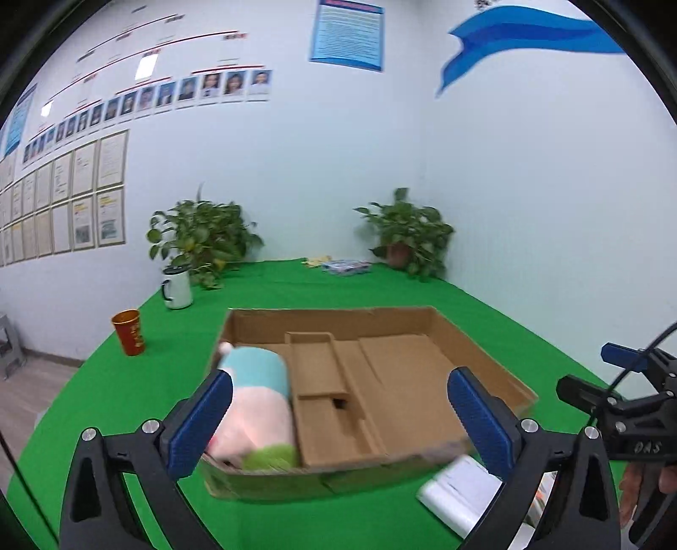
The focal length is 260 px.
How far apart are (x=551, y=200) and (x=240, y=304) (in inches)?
46.54

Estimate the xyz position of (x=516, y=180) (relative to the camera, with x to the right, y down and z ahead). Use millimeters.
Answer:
(674, -438, 790)

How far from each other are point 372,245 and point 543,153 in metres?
1.073

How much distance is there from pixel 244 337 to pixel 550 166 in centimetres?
111.1

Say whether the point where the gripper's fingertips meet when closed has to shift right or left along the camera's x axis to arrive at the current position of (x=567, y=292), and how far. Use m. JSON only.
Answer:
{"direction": "right", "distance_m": 0.721}

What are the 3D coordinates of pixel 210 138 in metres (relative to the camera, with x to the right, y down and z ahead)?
(-0.690, -0.798, 1.058)

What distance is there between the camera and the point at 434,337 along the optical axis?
2.285 ft

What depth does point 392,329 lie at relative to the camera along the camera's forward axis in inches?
27.87

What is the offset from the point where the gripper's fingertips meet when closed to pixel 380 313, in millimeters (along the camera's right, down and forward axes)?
(96, 20, 550)

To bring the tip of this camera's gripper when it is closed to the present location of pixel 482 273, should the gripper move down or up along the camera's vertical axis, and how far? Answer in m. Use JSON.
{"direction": "up", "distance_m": 0.120}

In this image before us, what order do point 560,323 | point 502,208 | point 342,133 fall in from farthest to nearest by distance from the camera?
point 342,133
point 502,208
point 560,323

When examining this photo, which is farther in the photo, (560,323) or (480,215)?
(480,215)

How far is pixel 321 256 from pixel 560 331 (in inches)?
48.05

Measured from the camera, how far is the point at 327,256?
1470 millimetres

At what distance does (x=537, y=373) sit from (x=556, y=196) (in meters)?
0.579

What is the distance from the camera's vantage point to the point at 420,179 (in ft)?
4.741

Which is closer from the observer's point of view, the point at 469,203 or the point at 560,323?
the point at 560,323

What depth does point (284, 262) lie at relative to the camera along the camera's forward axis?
1.437m

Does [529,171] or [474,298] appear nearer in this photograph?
[529,171]

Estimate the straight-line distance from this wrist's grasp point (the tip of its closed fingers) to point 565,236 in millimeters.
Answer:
890

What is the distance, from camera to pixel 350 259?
1517 mm

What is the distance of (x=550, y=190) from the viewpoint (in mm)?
641

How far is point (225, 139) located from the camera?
108.5 cm

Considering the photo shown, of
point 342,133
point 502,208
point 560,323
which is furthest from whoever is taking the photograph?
point 342,133

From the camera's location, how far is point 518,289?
83.9 cm

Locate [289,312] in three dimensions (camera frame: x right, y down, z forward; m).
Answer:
(-0.131, 0.048, 0.623)

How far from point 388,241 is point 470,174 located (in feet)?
1.894
